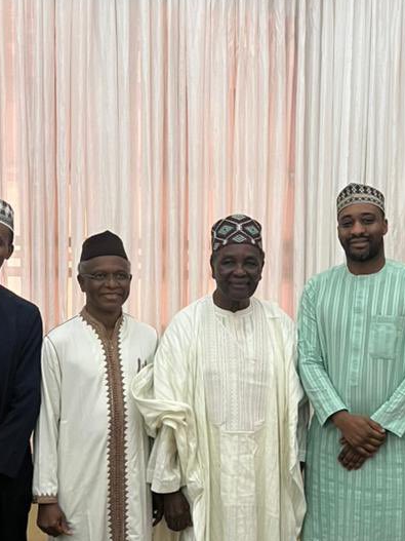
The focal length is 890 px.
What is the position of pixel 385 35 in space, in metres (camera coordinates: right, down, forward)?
(0.84, -1.07, 4.23)

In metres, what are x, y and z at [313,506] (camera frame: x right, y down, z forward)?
(0.36, 0.76, 2.82)

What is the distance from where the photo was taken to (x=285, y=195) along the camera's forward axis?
417cm

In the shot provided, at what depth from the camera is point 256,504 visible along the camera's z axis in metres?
2.72

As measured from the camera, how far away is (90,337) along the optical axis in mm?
2778

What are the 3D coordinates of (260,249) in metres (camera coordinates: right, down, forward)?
(0.18, -0.06, 2.80)

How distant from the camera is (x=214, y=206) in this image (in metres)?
4.09

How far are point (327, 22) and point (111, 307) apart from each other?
2.06m

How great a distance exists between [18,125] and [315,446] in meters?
1.97

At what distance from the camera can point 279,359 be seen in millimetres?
2836

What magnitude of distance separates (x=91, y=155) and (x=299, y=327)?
59.0 inches

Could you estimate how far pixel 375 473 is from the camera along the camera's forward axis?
8.94 ft

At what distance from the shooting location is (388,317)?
279 cm

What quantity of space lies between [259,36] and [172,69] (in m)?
0.43

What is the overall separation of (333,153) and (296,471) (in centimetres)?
184

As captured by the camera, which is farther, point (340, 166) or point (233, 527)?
point (340, 166)

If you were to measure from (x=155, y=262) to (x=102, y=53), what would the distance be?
921 mm

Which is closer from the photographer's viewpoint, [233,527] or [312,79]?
[233,527]

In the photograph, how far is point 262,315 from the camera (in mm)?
2889

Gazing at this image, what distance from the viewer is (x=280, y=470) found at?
2781 millimetres
